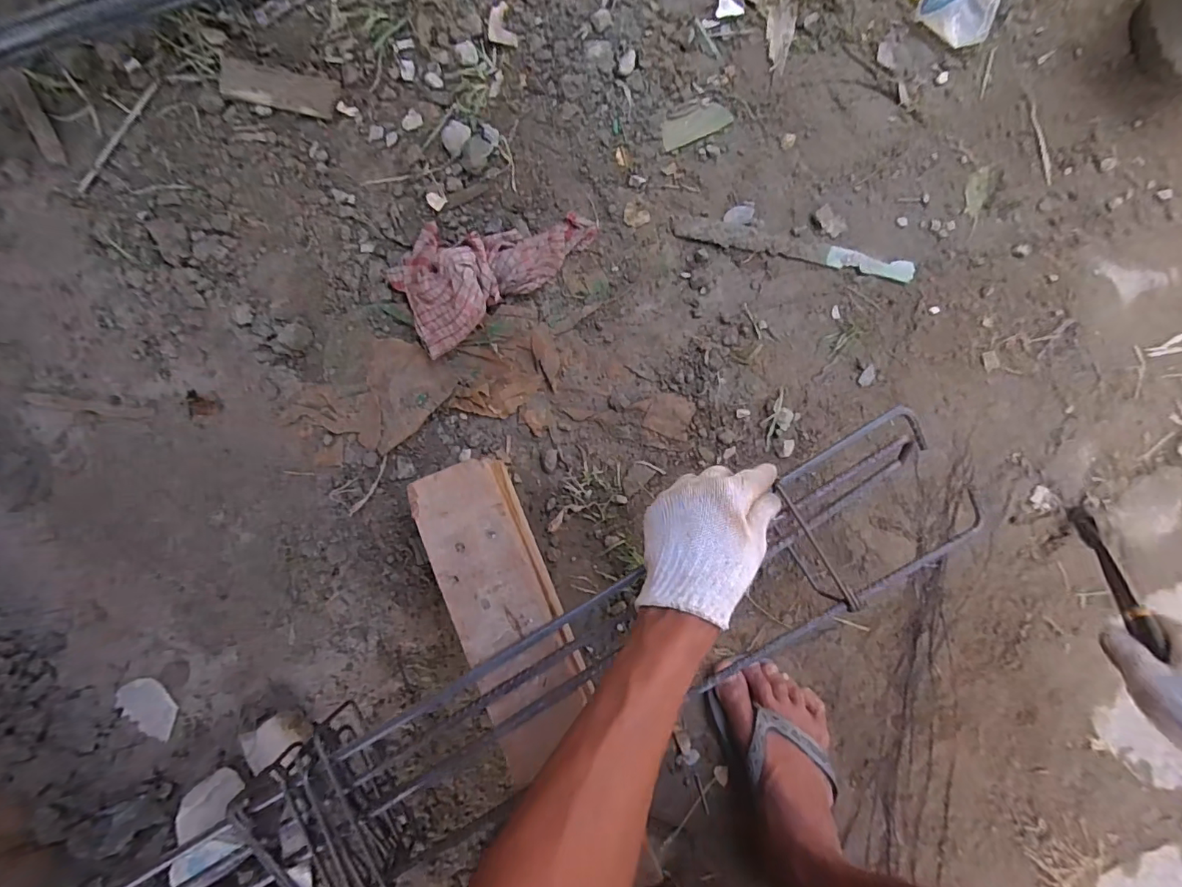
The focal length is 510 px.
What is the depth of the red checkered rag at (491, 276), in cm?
60.4
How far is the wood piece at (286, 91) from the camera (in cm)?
63.7
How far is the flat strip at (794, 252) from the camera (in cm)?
64.7
